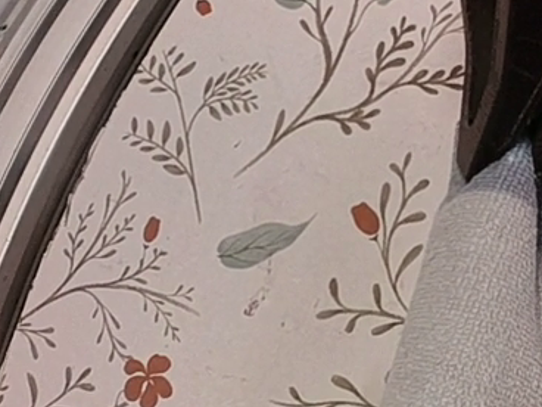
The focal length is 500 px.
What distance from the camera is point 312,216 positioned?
0.154 m

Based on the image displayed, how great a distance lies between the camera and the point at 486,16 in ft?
0.386

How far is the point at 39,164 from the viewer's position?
0.597 feet

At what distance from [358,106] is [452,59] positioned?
0.121ft

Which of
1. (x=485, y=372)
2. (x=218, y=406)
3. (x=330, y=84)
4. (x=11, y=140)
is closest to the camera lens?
(x=485, y=372)

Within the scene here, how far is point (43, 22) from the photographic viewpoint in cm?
20.3

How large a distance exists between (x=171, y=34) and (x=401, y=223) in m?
0.112

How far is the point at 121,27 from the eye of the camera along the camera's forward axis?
0.628ft

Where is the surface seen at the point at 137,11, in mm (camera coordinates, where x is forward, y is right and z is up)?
(192, -56, 78)

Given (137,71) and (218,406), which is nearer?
(218,406)

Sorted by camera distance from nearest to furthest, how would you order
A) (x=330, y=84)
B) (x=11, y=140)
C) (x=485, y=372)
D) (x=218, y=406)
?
(x=485, y=372) < (x=218, y=406) < (x=330, y=84) < (x=11, y=140)

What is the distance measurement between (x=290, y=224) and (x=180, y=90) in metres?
0.065

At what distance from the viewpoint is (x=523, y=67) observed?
0.093m

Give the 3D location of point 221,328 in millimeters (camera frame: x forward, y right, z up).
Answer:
(151, -16, -38)

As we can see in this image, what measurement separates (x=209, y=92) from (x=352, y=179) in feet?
0.196

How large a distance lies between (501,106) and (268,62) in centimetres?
9.1

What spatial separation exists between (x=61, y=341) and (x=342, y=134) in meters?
0.119

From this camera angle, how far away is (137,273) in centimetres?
16.2

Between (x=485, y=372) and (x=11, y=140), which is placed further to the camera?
(x=11, y=140)

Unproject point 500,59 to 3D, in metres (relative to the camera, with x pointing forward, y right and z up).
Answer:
(0.095, 0.048, 0.031)

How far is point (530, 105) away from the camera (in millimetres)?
99

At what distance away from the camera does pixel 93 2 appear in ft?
0.654
